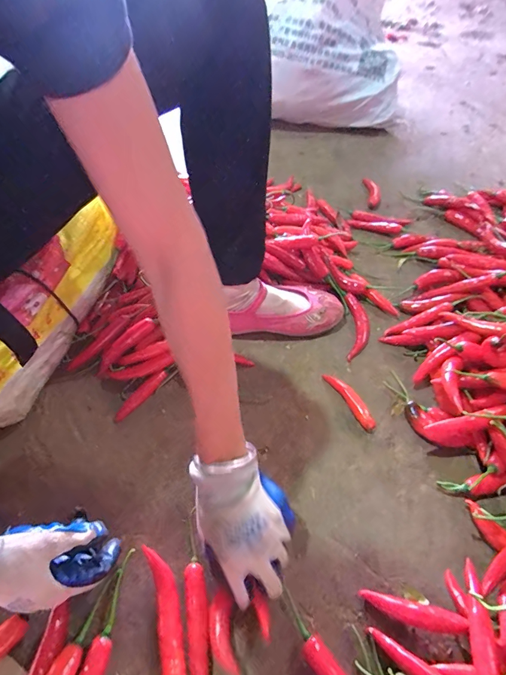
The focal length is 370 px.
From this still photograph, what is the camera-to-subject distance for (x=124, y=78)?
22.4 cm

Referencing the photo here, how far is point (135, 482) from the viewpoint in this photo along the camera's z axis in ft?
1.520

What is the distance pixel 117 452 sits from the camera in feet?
1.592

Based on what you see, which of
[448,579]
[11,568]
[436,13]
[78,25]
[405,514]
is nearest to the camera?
[78,25]

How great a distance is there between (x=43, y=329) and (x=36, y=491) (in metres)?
0.212

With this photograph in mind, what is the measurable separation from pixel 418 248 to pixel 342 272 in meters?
0.167

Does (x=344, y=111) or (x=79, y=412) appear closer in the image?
(x=79, y=412)

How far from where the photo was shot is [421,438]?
48.7 cm

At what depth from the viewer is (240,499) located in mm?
352

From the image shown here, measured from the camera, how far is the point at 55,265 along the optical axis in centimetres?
51.4

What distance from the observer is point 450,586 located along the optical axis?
39.3 cm

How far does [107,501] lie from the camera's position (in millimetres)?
450

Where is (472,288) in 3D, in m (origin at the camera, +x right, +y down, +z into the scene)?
(0.348, -0.078, 0.581)

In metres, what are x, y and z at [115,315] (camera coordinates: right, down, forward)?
(-0.213, -0.034, 0.568)

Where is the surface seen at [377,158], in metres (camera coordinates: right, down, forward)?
(0.309, -0.444, 0.908)

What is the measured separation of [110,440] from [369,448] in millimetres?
343

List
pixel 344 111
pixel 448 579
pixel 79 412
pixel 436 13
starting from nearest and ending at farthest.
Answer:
pixel 448 579 < pixel 79 412 < pixel 344 111 < pixel 436 13

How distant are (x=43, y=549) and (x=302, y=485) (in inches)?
11.05

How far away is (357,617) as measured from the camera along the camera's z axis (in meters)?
0.381

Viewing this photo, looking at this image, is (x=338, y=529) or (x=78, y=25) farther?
(x=338, y=529)

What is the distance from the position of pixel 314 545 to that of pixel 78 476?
303 mm

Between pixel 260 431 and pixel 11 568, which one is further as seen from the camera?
pixel 260 431

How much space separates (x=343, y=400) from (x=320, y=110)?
2.529ft
